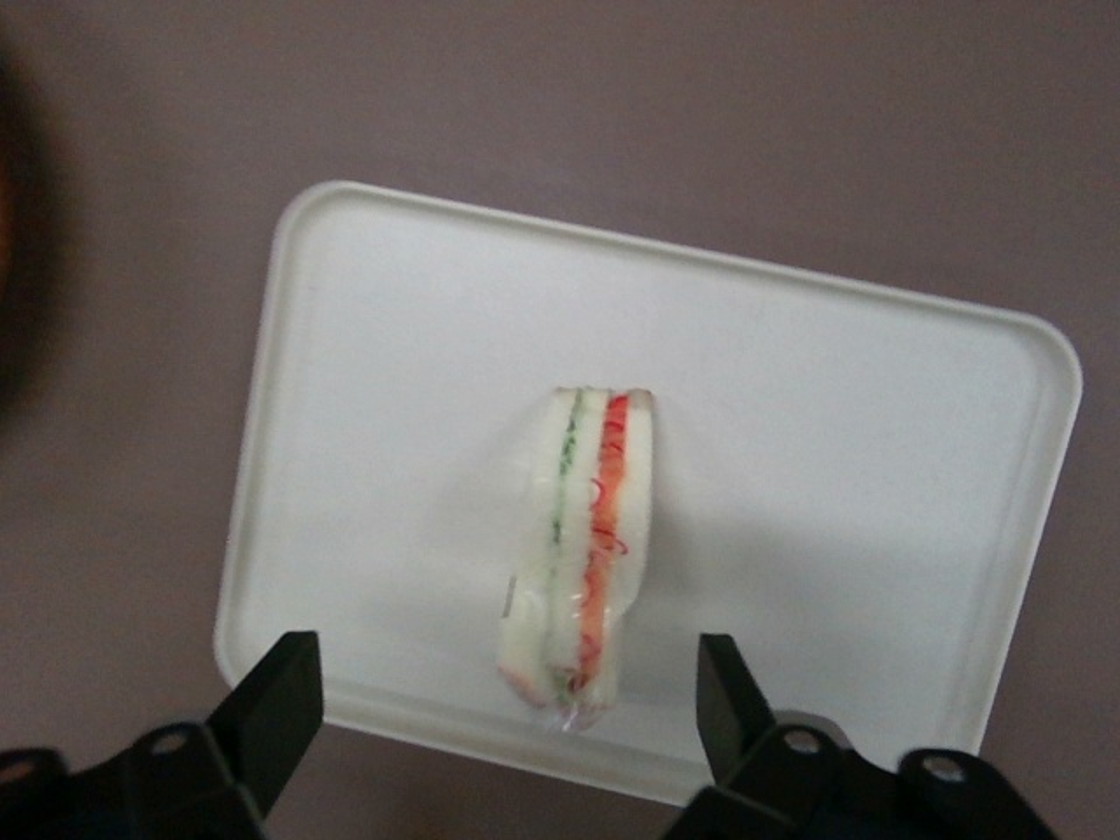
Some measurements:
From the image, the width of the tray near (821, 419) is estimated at 27 cm.
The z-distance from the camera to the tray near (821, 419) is 32 cm.
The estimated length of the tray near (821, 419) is 39 cm.
